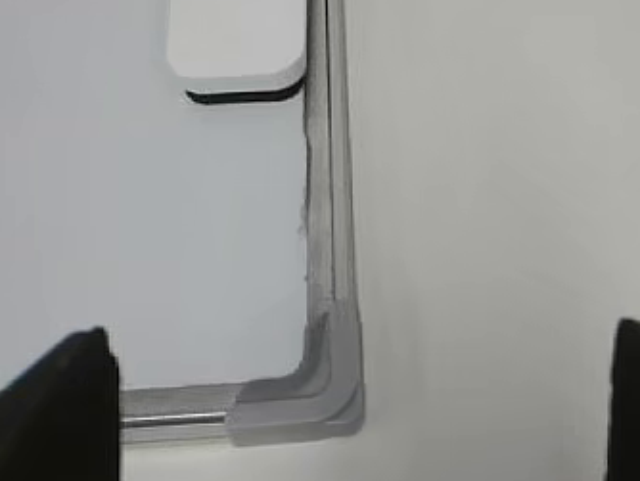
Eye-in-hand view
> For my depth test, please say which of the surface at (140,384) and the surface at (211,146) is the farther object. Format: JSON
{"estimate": "surface at (211,146)"}
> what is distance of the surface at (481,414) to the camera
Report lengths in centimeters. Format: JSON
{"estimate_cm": 33.6}
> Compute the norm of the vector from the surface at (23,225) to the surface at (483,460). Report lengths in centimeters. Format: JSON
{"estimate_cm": 20.8}
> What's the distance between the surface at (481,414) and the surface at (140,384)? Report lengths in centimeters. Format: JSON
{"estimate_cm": 12.4}
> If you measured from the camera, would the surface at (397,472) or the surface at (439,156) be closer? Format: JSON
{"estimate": "surface at (397,472)"}
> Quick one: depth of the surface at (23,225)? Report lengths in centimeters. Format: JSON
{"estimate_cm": 39.6}
